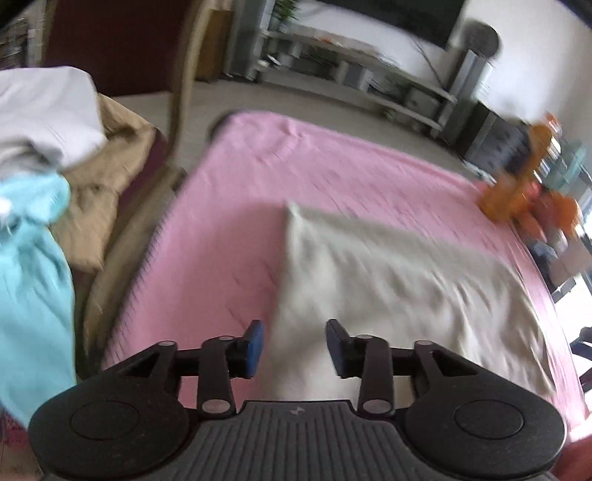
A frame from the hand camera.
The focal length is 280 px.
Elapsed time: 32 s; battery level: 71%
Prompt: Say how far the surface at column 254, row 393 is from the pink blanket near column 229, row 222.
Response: A string stretched from the surface at column 254, row 393 to the pink blanket near column 229, row 222 would measure 0.182 m.

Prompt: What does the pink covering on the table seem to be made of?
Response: Fabric

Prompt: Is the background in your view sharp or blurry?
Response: Somewhat blurry

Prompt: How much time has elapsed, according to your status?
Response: 32 seconds have elapsed.

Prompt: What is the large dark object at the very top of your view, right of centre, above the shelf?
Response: It looks like a television screen.

